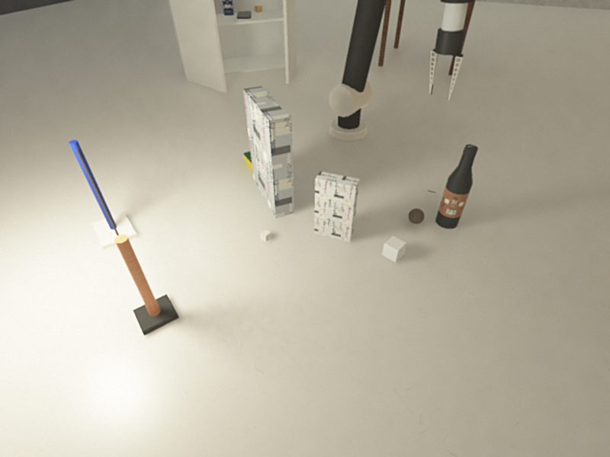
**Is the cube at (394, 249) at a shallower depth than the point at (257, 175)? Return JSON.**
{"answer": true}

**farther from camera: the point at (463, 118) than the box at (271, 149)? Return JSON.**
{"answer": true}

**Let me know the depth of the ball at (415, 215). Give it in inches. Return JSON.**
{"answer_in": 38.3}

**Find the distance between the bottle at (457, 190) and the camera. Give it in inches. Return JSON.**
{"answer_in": 35.6}

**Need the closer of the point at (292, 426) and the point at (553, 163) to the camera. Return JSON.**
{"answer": "point at (292, 426)"}

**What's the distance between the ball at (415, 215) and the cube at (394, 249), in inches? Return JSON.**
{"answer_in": 6.1}

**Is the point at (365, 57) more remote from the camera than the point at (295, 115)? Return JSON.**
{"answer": false}

